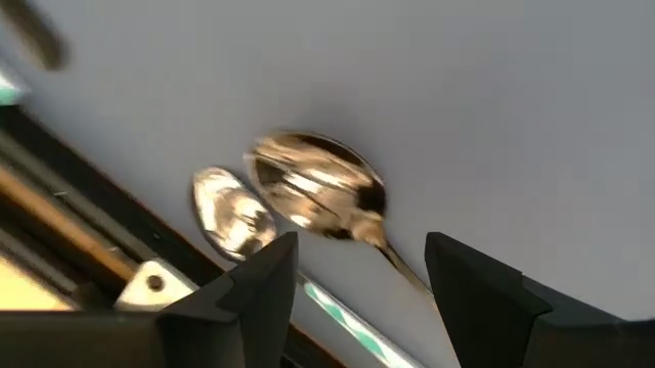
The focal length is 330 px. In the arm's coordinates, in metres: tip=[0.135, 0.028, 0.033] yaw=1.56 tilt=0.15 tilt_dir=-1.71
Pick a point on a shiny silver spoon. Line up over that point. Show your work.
Shiny silver spoon: at (317, 182)
Where the gripper would land: (366, 209)
Gap right in the image ≈ -0.019 m
Gap up in the image ≈ 0.013 m
Image right, in the arm's axes = (cos(yaw), sin(yaw)) = (cos(1.56), sin(1.56)) = (0.011, 1.000)
Image up, in the arm's axes = (-sin(yaw), cos(yaw)) = (-1.000, 0.011)
Move = gap right · image right + gap up · image up = -0.019 · (0.011, 1.000) + 0.013 · (-1.000, 0.011) = (-0.013, -0.019) m
Goal = tip + move = (0.135, 0.028) + (-0.013, -0.019) = (0.122, 0.009) m
Length of the move = √((-0.013)² + (-0.019)²) = 0.023 m
Lined up already (within 0.02 m)? 0.023 ≥ 0.02, so no
